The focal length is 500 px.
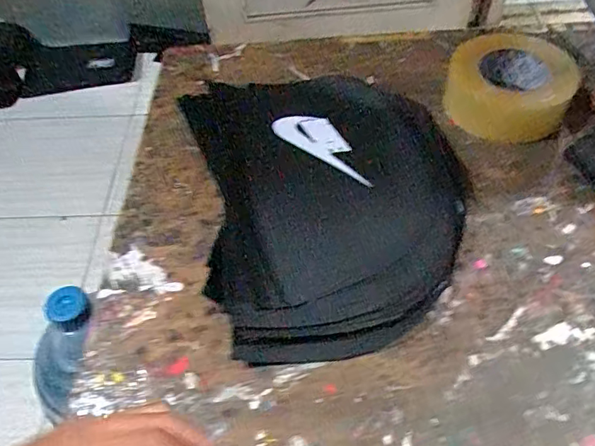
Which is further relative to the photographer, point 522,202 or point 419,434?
point 522,202

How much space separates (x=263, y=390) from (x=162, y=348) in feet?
0.326

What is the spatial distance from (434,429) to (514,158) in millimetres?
312

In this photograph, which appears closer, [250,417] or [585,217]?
[250,417]

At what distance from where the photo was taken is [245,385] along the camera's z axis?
423 millimetres

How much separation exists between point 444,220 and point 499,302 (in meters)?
0.091

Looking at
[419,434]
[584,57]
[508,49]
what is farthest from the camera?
[584,57]

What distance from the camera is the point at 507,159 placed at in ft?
1.820

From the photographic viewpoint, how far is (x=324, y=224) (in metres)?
0.501

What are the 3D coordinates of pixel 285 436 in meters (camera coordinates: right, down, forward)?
(-0.009, 0.168, 0.398)

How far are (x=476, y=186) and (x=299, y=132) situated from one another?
0.199 metres

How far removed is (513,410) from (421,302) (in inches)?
4.38

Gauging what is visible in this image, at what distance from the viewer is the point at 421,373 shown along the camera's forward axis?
0.422 metres

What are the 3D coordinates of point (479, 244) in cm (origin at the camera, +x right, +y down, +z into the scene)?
(17.5, 2.0, 48.5)

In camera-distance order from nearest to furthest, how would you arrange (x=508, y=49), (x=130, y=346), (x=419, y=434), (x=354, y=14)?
(x=419, y=434), (x=130, y=346), (x=508, y=49), (x=354, y=14)

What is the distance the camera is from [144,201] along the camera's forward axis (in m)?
0.547

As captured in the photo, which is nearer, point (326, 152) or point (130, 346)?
point (130, 346)

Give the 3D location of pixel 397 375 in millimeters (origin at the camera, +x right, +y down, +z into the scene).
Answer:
(84, 127, 421)

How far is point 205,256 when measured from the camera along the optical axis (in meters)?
0.500

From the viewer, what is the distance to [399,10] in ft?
5.145

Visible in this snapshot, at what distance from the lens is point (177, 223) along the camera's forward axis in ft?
1.729

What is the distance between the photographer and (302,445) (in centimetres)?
39.4

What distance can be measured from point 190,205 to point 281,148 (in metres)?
0.117
